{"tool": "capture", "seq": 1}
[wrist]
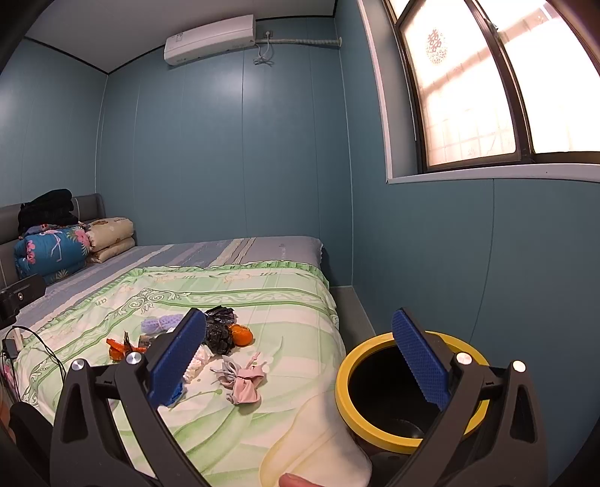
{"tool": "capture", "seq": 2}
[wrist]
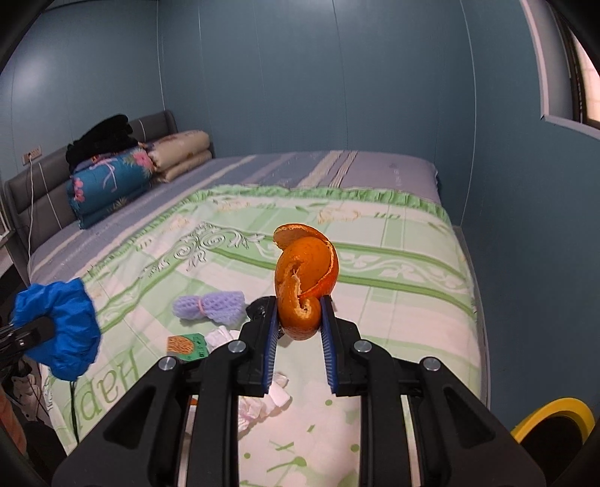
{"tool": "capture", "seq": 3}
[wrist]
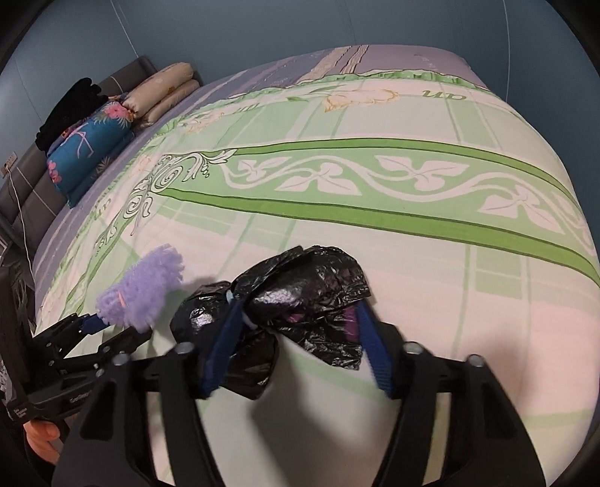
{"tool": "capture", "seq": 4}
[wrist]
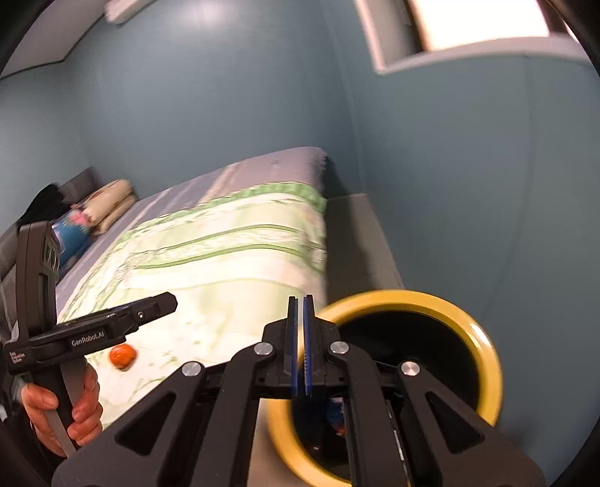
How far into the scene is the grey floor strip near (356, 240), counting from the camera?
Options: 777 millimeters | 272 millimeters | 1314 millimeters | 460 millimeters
1314 millimeters
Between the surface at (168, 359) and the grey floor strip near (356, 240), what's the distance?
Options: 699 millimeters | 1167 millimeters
1167 millimeters
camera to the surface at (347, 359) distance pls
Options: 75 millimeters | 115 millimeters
75 millimeters
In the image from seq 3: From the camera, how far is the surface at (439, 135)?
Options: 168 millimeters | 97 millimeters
168 millimeters
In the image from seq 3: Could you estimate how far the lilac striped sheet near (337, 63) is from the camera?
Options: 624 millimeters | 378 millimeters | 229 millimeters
624 millimeters
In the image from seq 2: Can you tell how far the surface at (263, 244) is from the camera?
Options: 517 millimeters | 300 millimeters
517 millimeters
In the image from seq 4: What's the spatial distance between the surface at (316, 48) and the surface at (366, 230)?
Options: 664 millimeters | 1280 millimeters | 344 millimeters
1280 millimeters
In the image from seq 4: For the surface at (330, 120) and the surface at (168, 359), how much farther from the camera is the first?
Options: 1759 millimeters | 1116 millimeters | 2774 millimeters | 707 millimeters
1116 millimeters
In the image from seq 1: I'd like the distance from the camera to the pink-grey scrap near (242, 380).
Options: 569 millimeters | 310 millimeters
310 millimeters
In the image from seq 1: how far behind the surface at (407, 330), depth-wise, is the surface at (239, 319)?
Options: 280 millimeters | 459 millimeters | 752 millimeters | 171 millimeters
459 millimeters
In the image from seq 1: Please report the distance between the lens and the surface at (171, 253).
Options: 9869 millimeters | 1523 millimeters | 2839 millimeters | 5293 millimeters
1523 millimeters
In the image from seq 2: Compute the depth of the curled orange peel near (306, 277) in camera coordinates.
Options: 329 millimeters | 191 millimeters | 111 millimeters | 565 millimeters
111 millimeters
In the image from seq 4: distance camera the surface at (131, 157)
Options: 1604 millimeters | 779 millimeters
1604 millimeters
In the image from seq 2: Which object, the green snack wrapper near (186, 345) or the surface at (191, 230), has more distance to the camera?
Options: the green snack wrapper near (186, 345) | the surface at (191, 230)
the surface at (191, 230)
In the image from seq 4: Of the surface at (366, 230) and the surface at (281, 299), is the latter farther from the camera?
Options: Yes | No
No
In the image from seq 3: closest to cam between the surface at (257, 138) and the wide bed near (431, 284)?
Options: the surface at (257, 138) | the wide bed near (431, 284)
the wide bed near (431, 284)
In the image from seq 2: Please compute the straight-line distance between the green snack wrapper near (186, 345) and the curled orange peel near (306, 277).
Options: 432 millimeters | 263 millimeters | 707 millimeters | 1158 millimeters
263 millimeters
